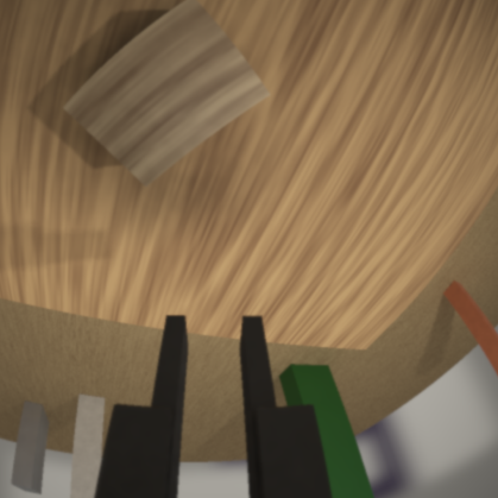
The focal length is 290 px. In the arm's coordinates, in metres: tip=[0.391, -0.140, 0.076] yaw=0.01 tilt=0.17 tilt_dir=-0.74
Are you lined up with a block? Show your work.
Block: pixel (166, 92)
Going straight down, the gripper lands at: (199, 235)
Offset right in the image: about -0.013 m
Offset up in the image: about 0.098 m
Image right, in the arm's axes = (cos(yaw), sin(yaw)) = (cos(0.01), sin(0.01)) = (1.000, 0.010)
Image up, in the arm's axes = (-sin(yaw), cos(yaw)) = (-0.010, 1.000)
Move = offset right * image right + offset up * image up = -0.013 * (1.000, 0.010) + 0.098 * (-0.010, 1.000) = (-0.014, 0.098) m
Goal = tip + move = (0.391, -0.140) + (-0.014, 0.098) = (0.377, -0.042) m
Length of the move = sqrt((-0.014)^2 + 0.098^2) = 0.099 m
Lined up (within 0.02 m)? 0.099 >= 0.02, so no
